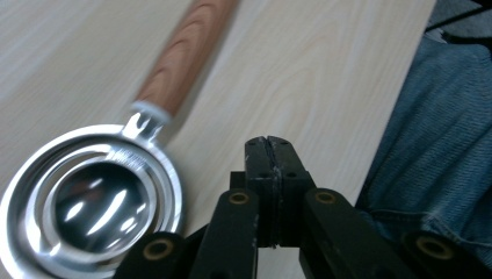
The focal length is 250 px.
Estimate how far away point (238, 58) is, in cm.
15.8
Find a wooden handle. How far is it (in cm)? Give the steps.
Location: (166, 86)
Edges: (170, 40), (205, 61)
Size in pixels = √((205 − 170)² + (61 − 40)²) = 41 px
True size ≈ 2.2 cm
Distance = focal length × true size / size in pixels = 250 × 2.2 / 41 = 13.4 cm
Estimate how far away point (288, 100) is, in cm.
15.7
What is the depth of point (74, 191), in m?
0.123
